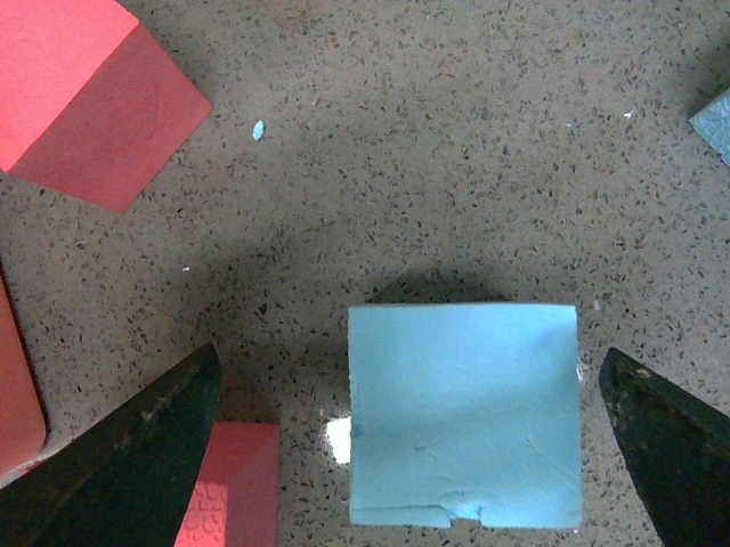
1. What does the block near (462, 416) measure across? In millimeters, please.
57 mm
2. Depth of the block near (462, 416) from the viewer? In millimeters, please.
115 mm
